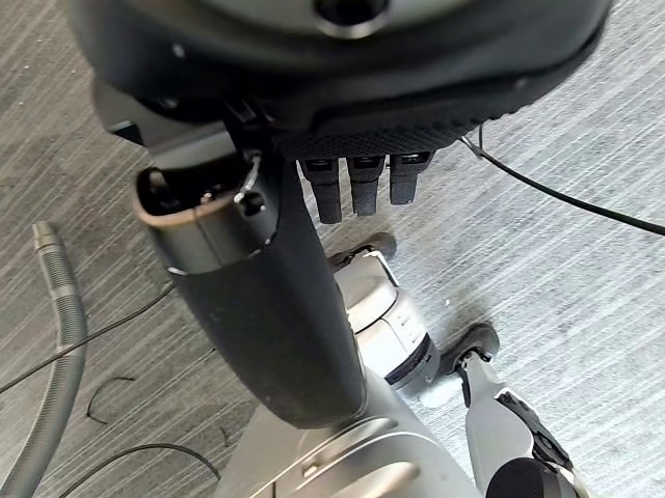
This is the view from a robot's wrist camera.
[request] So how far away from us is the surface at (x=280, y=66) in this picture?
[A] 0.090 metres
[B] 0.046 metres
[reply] B
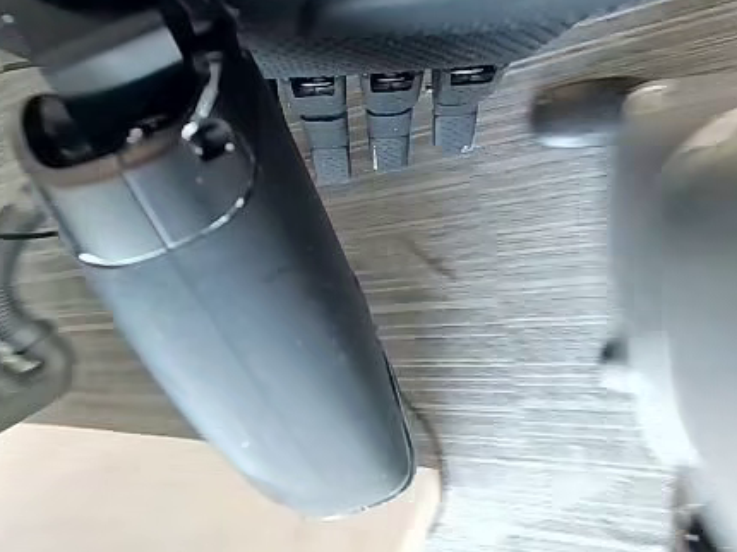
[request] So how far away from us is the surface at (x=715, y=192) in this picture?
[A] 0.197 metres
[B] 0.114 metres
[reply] B
